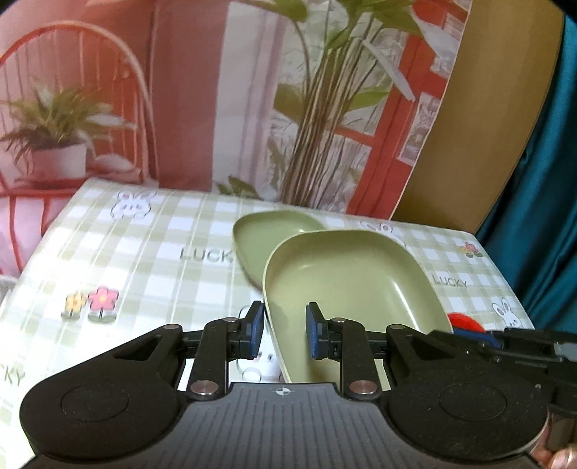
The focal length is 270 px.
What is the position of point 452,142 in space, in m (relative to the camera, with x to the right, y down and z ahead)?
(0.332, -0.191, 0.444)

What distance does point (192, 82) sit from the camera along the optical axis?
1.102 ft

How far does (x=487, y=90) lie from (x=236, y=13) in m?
0.470

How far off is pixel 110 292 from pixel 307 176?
1.221 ft

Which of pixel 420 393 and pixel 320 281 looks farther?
pixel 320 281

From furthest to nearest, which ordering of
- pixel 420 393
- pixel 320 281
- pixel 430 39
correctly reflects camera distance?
pixel 430 39 > pixel 320 281 > pixel 420 393

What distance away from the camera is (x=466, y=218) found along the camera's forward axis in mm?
550

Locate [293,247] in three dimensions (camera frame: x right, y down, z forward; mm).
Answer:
(5, 7, 201)

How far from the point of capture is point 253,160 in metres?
0.456

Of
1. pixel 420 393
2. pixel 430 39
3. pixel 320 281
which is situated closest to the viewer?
pixel 420 393

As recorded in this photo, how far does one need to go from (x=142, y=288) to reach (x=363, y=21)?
0.455 meters

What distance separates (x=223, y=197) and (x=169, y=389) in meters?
0.433

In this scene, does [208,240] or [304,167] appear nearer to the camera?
[208,240]

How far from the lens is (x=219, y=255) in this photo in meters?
0.342

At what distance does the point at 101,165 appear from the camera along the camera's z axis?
1.353 ft

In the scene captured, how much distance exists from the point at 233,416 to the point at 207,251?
1.015 ft

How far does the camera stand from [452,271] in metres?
0.425

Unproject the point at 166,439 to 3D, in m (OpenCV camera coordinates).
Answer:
(-0.024, 0.040, 0.038)

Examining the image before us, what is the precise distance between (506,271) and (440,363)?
690mm

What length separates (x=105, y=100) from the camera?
319 mm

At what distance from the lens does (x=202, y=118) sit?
0.386m

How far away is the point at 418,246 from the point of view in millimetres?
463

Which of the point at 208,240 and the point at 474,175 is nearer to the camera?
the point at 208,240
